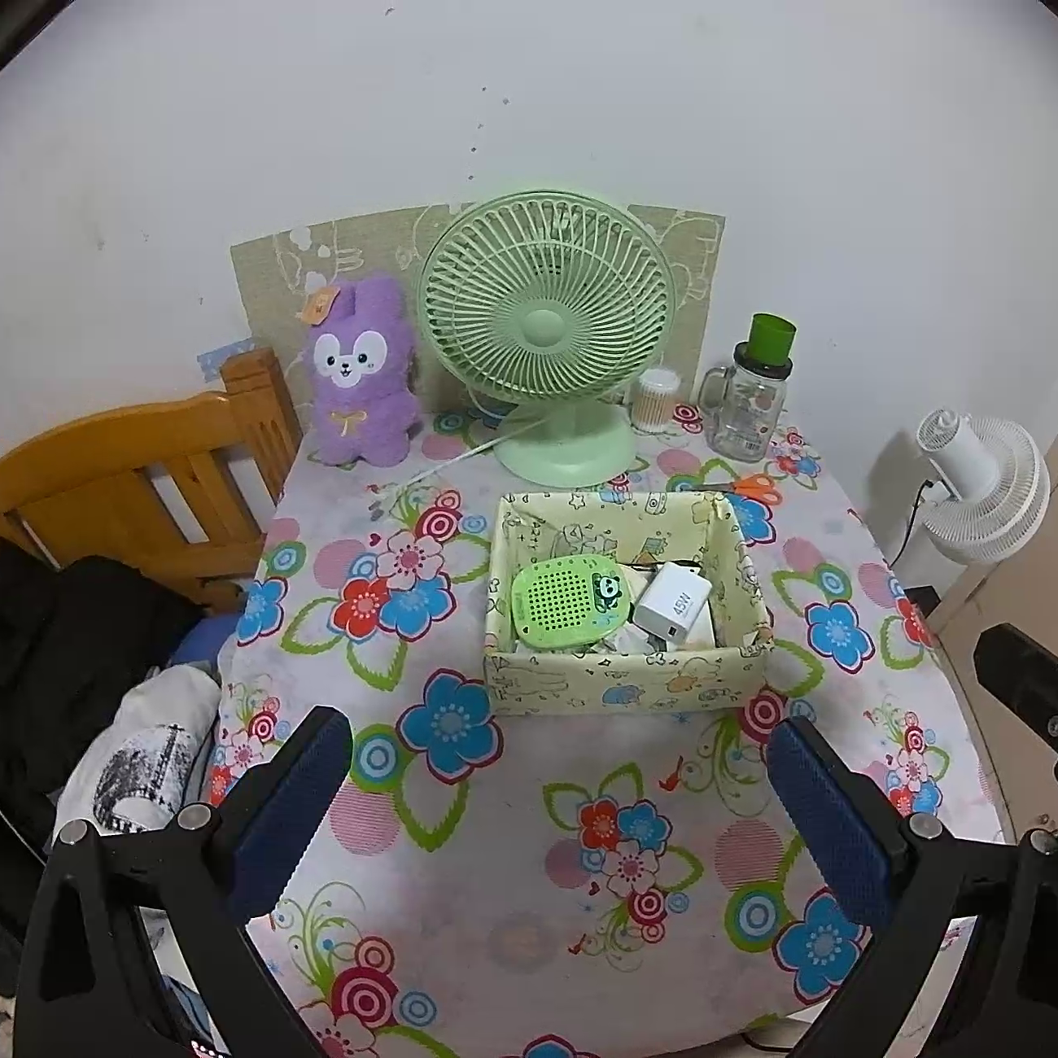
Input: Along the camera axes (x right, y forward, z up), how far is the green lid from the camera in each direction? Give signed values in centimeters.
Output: (24.0, 47.8, 26.4)
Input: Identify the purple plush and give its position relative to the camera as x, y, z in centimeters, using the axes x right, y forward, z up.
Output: (-22.3, 49.6, 24.1)
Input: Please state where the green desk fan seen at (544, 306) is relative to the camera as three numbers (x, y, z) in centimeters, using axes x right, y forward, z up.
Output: (-0.9, 35.6, 20.7)
